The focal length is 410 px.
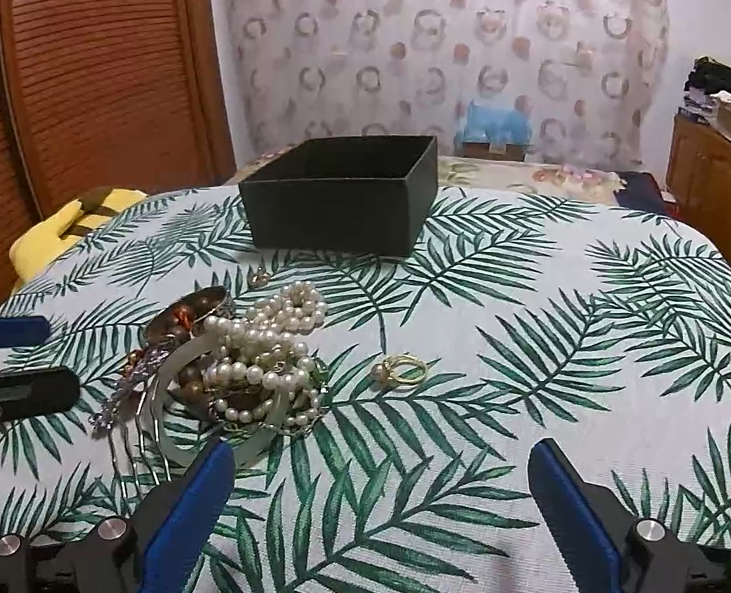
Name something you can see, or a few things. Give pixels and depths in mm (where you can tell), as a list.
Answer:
- open black box [336,212]: 281 mm
- yellow plush toy [63,226]: 625 mm
- gold ring [403,369]

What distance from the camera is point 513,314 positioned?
0.731ft

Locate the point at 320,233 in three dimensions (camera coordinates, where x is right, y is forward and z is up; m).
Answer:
(-0.032, 0.295, 0.046)

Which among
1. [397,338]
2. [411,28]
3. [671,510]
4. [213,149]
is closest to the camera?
[671,510]

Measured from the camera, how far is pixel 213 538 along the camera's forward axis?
12.9 cm

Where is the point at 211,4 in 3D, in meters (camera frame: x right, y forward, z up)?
(-0.885, 1.798, 1.693)

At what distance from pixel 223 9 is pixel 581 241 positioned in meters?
2.485

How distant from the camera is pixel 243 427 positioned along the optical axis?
0.571 ft

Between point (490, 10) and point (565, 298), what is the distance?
204.8 cm

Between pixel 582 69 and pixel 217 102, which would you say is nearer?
pixel 582 69

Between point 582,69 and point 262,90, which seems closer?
point 582,69

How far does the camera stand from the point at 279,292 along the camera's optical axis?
265mm

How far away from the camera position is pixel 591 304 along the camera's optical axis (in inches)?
8.78

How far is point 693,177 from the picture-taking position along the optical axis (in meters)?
1.420

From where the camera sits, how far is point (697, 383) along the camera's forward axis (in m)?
0.160

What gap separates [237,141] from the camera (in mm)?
2332

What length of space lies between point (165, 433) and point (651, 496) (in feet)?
0.705

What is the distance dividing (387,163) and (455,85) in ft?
6.077
